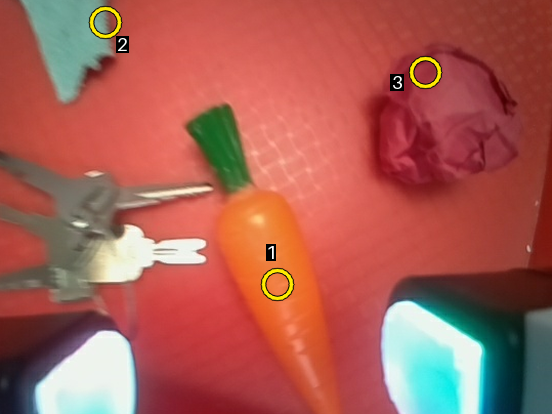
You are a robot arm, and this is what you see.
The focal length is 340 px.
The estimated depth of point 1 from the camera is eleven centimetres.
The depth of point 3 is eleven centimetres.
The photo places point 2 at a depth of thirteen centimetres.
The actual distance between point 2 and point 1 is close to thirteen centimetres.
